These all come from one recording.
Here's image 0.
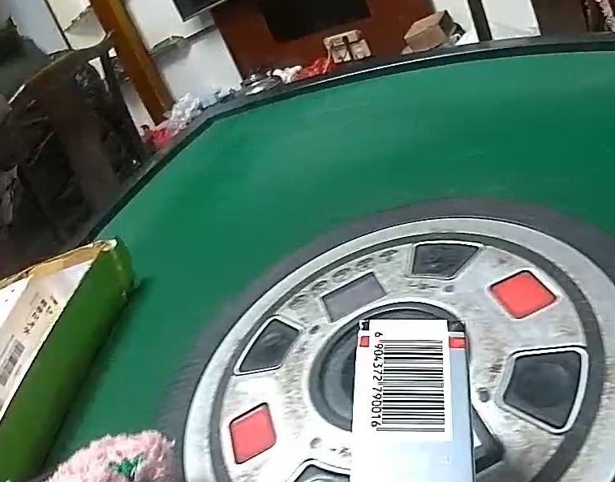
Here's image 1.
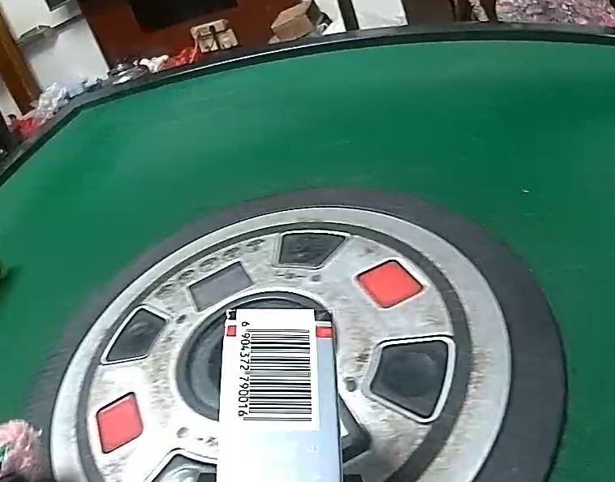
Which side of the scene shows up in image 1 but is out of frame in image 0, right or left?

right

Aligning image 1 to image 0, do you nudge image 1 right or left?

right

